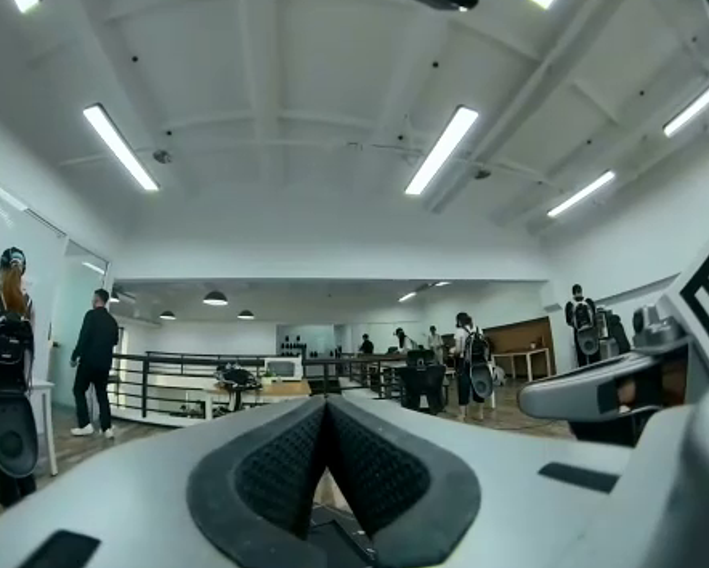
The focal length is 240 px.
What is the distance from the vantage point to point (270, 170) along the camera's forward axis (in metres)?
3.223

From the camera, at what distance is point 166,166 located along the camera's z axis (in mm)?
2508

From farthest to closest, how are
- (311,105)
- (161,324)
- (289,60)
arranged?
(161,324) > (311,105) > (289,60)

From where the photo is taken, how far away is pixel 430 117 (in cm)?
258.5

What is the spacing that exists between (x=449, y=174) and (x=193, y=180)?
399.9 cm

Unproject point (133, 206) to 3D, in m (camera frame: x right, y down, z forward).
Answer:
(-3.516, -1.279, 2.839)

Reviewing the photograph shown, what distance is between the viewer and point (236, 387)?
1.828 m

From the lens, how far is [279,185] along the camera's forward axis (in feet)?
11.636

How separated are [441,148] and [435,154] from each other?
9.9 cm

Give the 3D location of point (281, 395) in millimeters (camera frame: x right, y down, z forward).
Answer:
(-632, 1007, 1981)

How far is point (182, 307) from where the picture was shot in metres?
4.434

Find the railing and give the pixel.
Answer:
[183,366]

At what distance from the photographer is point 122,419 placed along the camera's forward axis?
7.384 feet

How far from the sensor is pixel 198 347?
14.152 feet

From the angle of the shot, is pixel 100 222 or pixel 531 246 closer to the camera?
pixel 100 222

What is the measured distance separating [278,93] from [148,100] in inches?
59.47

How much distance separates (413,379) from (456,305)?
3474mm

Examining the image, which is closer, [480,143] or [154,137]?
[154,137]
